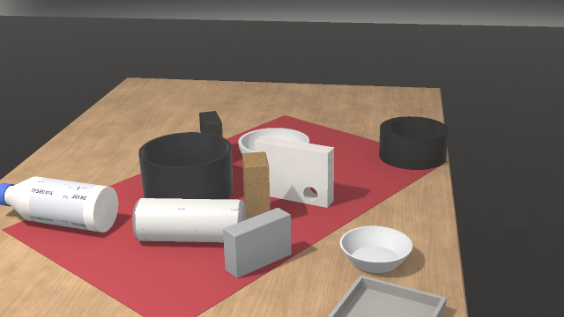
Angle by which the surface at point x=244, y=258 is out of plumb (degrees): 0
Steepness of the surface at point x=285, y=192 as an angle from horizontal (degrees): 90
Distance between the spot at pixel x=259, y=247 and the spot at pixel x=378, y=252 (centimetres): 14.6
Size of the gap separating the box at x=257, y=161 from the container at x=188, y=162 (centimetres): 3.8
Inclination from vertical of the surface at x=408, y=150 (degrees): 0
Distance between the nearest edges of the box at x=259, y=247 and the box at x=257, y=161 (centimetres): 5.7
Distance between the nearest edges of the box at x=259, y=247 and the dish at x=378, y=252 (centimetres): 5.8
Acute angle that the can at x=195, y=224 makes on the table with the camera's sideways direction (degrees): 4
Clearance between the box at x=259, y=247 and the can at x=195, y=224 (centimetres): 2.5
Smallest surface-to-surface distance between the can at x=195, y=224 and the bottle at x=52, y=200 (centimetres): 4.3
